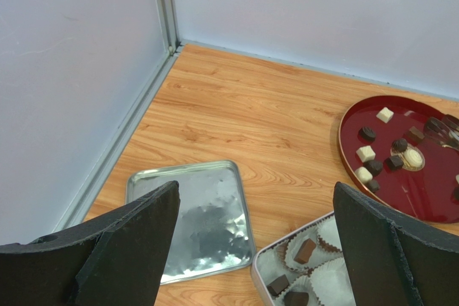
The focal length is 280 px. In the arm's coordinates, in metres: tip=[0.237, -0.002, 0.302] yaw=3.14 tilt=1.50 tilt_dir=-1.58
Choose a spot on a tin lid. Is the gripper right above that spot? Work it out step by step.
Tin lid: pixel (213, 247)
Where the gripper would land: (234, 291)
Gap right in the picture ≈ -0.035 m
Gap up in the picture ≈ 0.061 m
Picture right, in the arm's axes = (cos(yaw), sin(yaw)) = (cos(3.14), sin(3.14)) = (-1.000, 0.002)
Picture up, in the arm's axes = (-sin(yaw), cos(yaw)) = (-0.002, -1.000)
Move = gap right × picture right + gap up × picture up = -0.035 × (-1.000, 0.002) + 0.061 × (-0.002, -1.000) = (0.035, -0.061) m
New position = tip + move = (0.237, -0.002) + (0.035, -0.061) = (0.272, -0.063) m
Distance to move = √(0.035² + (-0.061)²) = 0.070 m
Lined up (within 0.02 m)? 0.070 ≥ 0.02, so no
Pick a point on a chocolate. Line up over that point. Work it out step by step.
Chocolate: pixel (303, 254)
Where the gripper would land: (234, 291)
Gap right in the picture ≈ 0.098 m
Gap up in the picture ≈ 0.048 m
Picture right, in the arm's axes = (cos(yaw), sin(yaw)) = (cos(3.14), sin(3.14)) = (-1.000, 0.002)
Picture up, in the arm's axes = (-sin(yaw), cos(yaw)) = (-0.002, -1.000)
Move = gap right × picture right + gap up × picture up = 0.098 × (-1.000, 0.002) + 0.048 × (-0.002, -1.000) = (-0.098, -0.048) m
New position = tip + move = (0.237, -0.002) + (-0.098, -0.048) = (0.139, -0.050) m
Distance to move = √((-0.098)² + (-0.048)²) = 0.109 m
Lined up to begin with (within 0.02 m)? 0.109 ≥ 0.02, so no
